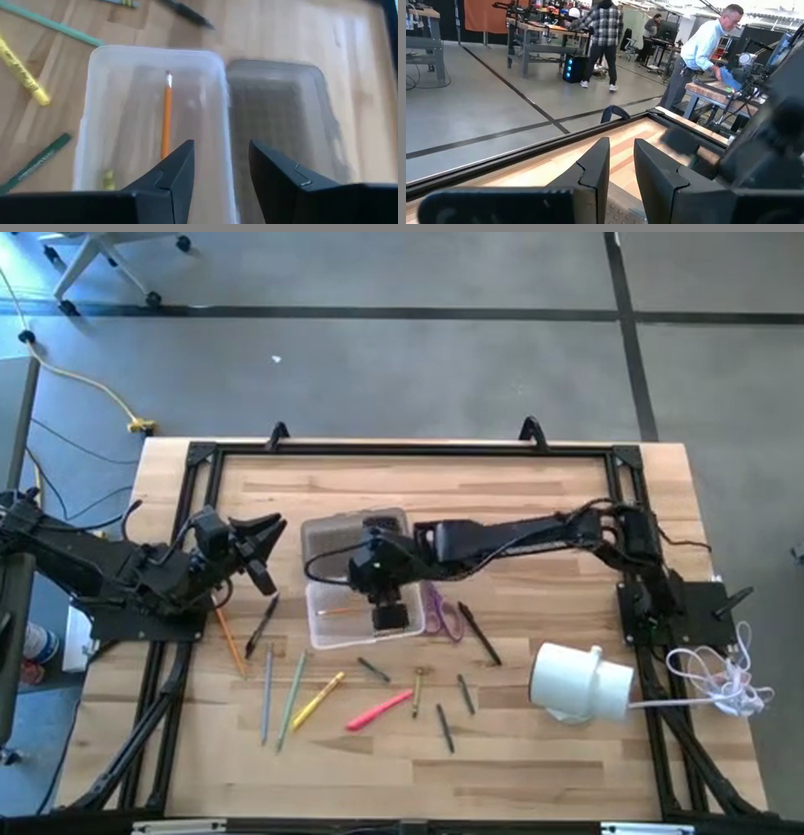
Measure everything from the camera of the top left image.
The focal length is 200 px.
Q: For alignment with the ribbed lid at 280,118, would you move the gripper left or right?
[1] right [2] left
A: [1] right
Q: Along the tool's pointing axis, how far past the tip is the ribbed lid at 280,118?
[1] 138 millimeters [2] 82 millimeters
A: [1] 138 millimeters
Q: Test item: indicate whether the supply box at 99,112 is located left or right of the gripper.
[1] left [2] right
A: [1] left
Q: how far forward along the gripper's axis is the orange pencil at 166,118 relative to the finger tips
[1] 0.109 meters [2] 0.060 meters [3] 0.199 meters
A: [1] 0.109 meters
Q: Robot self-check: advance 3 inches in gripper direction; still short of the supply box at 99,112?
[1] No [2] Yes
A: [2] Yes
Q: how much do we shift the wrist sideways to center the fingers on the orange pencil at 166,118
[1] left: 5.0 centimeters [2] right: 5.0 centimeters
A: [1] left: 5.0 centimeters
